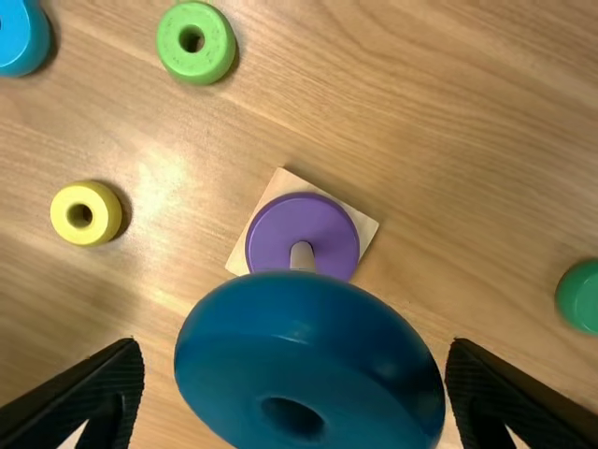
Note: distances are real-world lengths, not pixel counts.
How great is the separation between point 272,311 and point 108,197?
0.757ft

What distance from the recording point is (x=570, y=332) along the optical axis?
29.0 centimetres

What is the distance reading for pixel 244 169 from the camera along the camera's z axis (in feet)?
0.892

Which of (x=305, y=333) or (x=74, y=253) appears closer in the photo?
(x=305, y=333)

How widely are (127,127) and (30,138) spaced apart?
0.246 ft

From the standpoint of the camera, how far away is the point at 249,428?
9.4cm

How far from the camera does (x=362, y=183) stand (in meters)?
0.273

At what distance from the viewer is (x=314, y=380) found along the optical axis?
7.5cm

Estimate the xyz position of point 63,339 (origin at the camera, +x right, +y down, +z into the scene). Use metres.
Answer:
(-0.188, 0.092, 0.294)

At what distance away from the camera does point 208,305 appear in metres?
0.083

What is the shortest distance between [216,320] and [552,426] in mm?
63

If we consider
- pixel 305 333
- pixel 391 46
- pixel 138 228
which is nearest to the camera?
pixel 305 333

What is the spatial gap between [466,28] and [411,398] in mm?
272

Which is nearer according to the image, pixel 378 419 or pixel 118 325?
pixel 378 419

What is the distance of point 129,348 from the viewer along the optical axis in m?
0.089

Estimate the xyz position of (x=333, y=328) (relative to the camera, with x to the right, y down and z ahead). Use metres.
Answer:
(0.008, 0.020, 0.071)

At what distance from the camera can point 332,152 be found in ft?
0.884

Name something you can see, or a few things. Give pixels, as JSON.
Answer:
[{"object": "dark blue ring", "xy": [308, 347]}]
